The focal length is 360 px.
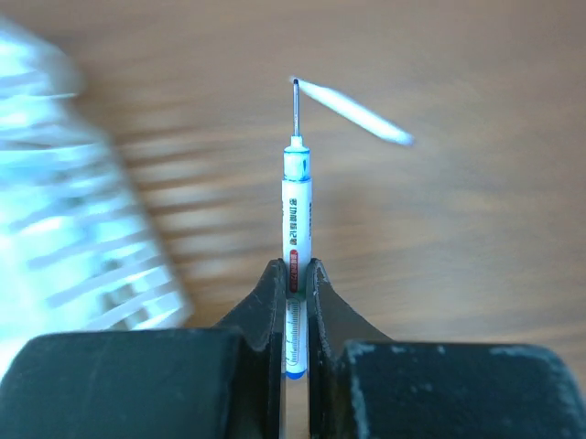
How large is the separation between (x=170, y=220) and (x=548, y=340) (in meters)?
0.31

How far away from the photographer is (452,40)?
258 mm

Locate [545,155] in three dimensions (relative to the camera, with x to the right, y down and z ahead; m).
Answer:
(0.176, -0.050, 0.256)

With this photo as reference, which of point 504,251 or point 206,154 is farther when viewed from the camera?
point 206,154

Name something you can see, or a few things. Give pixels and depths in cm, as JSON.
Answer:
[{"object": "white pen", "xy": [296, 206], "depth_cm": 13.1}]

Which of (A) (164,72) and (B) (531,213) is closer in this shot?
(B) (531,213)

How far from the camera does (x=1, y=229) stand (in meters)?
0.24

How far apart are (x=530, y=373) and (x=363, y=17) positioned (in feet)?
0.95

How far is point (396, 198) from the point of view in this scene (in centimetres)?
27.4

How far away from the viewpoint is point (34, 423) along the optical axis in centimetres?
2.9

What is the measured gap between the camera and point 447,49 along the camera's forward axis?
10.20 inches

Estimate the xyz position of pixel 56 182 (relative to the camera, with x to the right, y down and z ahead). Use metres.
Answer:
(-0.183, -0.032, 0.267)

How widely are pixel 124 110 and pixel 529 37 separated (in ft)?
1.03

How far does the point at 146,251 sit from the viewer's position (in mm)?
303

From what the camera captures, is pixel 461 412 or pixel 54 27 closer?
pixel 461 412

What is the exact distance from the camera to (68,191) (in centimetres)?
27.1

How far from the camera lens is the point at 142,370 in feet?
0.10

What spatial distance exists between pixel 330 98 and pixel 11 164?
23.4cm
